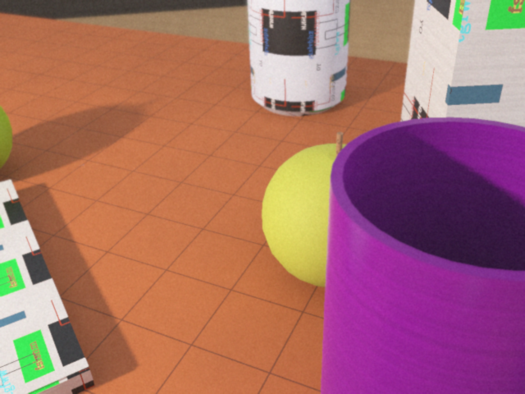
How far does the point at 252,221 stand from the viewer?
0.29 m

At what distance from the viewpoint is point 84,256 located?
0.27m

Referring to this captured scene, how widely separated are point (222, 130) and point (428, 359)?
277mm

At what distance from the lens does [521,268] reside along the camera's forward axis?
0.17m

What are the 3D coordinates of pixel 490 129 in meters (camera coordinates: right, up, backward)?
(0.066, 0.020, -0.160)

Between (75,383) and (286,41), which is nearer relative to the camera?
(75,383)

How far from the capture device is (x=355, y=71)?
46.3 cm

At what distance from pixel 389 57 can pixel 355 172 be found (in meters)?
2.36

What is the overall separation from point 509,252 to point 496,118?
0.275 feet

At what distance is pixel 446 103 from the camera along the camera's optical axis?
9.23 inches

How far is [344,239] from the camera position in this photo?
129 mm

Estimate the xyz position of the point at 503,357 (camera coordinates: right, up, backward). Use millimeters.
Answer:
(51, -34, -118)

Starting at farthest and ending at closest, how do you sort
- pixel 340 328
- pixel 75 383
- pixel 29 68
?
pixel 29 68
pixel 75 383
pixel 340 328

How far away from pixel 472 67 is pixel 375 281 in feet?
0.45

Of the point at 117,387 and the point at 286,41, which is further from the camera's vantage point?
the point at 286,41

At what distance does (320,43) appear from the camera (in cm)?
36.1

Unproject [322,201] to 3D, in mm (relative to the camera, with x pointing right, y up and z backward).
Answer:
(23, -2, -213)

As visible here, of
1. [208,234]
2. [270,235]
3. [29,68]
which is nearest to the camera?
[270,235]

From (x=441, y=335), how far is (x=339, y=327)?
0.03 m

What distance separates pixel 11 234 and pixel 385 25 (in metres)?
2.72

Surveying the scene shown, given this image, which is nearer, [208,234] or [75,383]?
[75,383]

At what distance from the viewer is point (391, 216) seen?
17.8 cm

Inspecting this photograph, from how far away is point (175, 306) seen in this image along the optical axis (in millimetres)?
241
